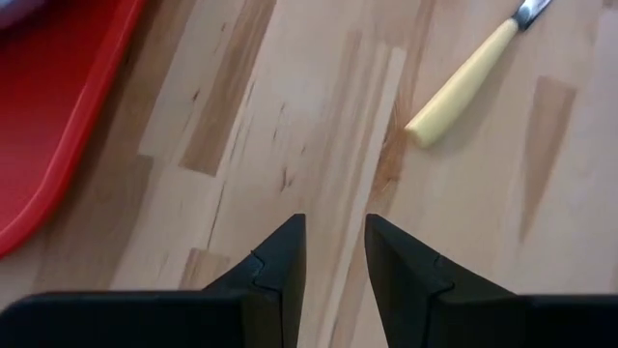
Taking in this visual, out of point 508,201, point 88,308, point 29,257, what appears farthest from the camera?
point 508,201

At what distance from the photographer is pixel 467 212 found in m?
0.193

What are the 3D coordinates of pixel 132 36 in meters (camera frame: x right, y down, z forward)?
(-0.100, -0.079, 0.174)

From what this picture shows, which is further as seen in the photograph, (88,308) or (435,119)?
(435,119)

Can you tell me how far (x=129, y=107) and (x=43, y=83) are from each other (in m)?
0.043

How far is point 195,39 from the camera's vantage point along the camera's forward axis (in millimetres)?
180

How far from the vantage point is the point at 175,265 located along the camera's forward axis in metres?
0.166

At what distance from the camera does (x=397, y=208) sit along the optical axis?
18.6 centimetres

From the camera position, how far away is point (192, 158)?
17.3 cm

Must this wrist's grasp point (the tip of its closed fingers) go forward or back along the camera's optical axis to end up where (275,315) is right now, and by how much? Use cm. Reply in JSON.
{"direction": "back", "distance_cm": 5.2}

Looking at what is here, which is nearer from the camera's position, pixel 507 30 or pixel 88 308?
pixel 88 308

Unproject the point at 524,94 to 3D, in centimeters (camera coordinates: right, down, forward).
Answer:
(14.3, -5.6, 20.8)

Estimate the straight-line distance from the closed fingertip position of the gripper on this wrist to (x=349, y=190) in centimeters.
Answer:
7.6

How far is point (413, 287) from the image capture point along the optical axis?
0.067 metres

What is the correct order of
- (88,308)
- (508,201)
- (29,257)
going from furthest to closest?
1. (508,201)
2. (29,257)
3. (88,308)

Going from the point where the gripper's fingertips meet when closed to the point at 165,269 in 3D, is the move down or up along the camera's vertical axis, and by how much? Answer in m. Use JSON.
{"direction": "down", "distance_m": 0.030}

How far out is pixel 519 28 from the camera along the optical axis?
0.210 m

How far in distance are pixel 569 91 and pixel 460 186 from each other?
0.357 feet

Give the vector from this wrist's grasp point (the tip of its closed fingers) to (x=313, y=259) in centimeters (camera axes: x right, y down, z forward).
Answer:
(-0.9, 2.7, 6.7)

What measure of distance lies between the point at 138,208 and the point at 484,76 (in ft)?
0.719

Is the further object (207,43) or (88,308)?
(207,43)

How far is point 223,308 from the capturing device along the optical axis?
0.034 metres

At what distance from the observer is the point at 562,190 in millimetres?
204

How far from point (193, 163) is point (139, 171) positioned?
2.8 cm

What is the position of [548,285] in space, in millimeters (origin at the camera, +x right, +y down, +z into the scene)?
(150, 68, 195)

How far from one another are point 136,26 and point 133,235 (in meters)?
0.116

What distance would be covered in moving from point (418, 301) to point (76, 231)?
0.565ft
